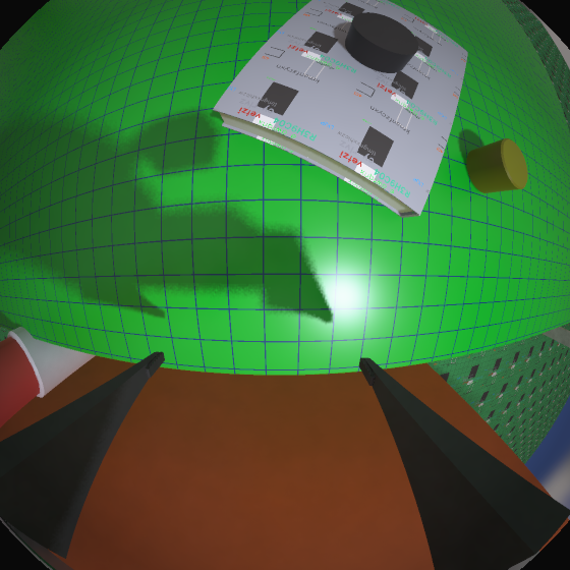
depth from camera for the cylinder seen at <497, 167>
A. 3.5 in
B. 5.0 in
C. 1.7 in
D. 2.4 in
A. 3.5 in

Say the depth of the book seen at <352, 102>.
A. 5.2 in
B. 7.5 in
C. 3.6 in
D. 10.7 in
C. 3.6 in

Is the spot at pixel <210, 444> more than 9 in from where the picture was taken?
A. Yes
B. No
A. Yes

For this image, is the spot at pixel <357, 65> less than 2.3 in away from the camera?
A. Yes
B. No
B. No

